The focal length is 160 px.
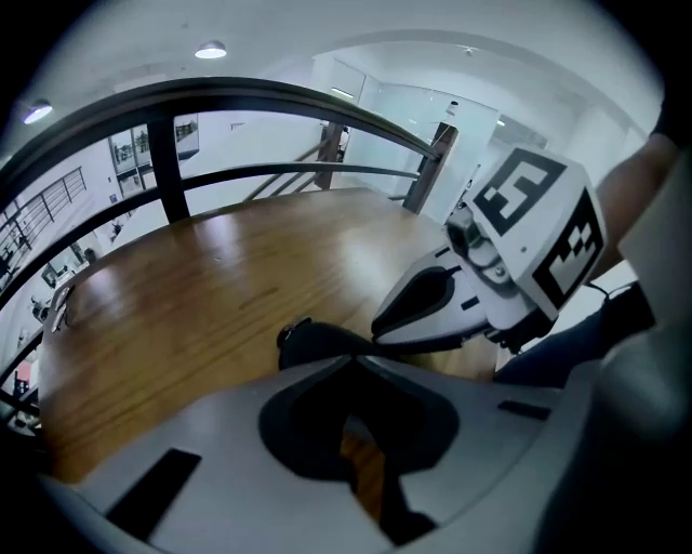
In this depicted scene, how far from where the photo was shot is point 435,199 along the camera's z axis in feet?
9.16

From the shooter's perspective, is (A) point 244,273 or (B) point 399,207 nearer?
(A) point 244,273

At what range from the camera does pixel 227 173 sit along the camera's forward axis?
1.062 ft

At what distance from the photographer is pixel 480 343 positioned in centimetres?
21.6

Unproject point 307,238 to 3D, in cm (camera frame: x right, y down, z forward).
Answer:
(-7.7, -6.7, 29.2)

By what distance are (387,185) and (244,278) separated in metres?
3.88

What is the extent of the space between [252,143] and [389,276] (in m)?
1.96

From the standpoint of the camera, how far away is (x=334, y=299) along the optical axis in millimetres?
216

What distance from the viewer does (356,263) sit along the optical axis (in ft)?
0.91

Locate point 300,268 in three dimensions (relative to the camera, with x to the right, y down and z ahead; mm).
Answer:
(-74, -9, 237)

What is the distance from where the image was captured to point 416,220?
1.680ft

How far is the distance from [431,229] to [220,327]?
577 mm

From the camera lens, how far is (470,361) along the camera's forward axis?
7.49 inches

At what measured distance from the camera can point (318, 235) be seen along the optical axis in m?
0.31

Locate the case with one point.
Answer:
(307, 338)

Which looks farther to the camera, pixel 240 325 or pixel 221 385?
pixel 240 325

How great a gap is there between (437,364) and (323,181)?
2.54 m

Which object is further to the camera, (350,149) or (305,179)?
(350,149)
